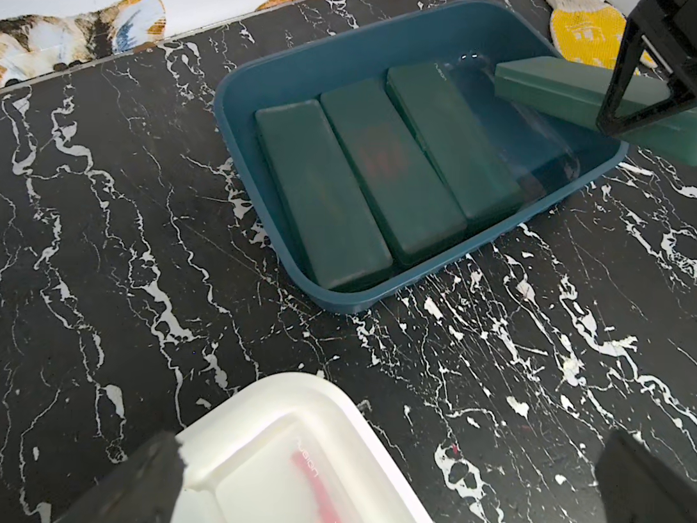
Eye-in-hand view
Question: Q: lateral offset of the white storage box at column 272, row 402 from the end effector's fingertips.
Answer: left: 7.9 centimetres

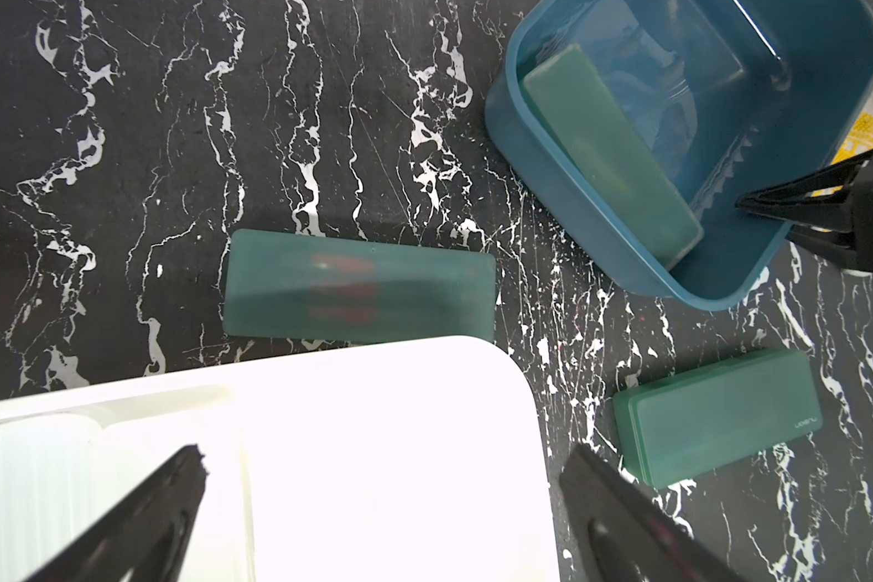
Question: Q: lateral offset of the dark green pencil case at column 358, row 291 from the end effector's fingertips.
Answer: left: 2.1 centimetres

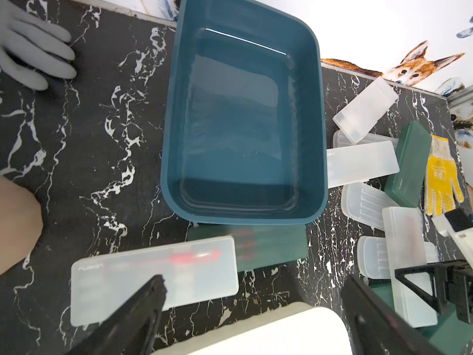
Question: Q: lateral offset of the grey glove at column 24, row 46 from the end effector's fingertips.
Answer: left: 30.5 centimetres

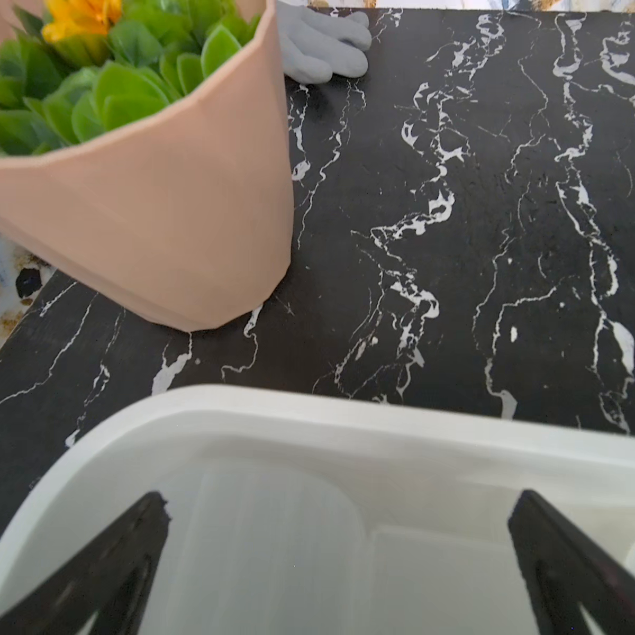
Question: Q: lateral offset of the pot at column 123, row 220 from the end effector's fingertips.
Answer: left: 7.0 centimetres

